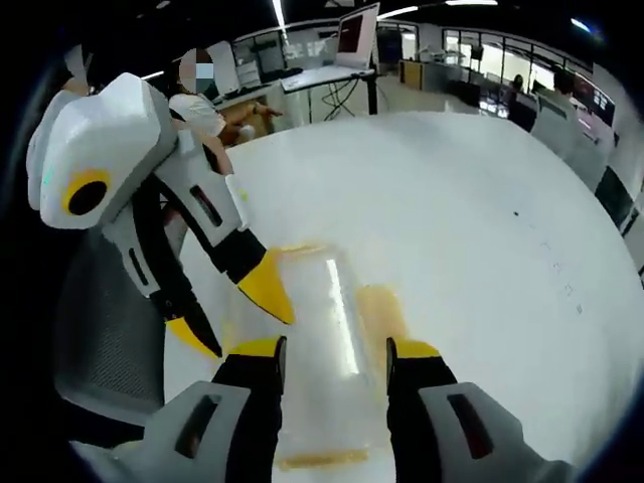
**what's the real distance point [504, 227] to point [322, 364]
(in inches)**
13

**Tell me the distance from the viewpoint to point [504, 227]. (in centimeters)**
25

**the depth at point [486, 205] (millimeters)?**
283

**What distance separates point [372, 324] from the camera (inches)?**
8

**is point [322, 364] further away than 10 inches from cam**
No

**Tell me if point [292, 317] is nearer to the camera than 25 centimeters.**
Yes

